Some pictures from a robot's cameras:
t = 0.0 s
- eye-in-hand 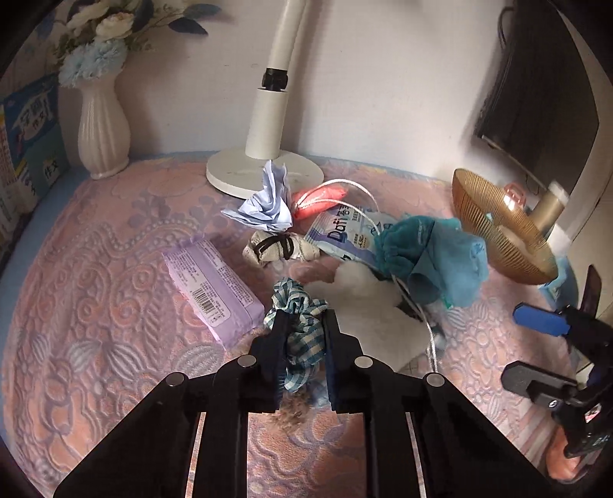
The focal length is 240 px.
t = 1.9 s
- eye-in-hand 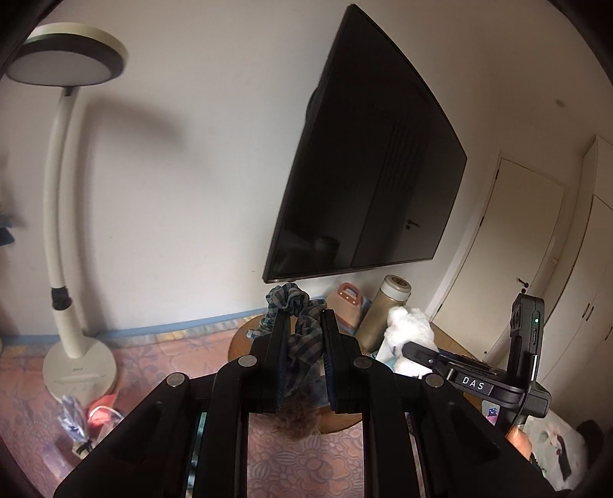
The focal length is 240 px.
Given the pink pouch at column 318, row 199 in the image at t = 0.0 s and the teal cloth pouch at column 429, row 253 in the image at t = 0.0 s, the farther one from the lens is the pink pouch.
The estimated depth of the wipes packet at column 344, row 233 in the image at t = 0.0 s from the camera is 19 centimetres.
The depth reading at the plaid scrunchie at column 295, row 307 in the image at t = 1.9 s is 12 centimetres.
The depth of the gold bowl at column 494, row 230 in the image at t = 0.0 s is 22 centimetres.
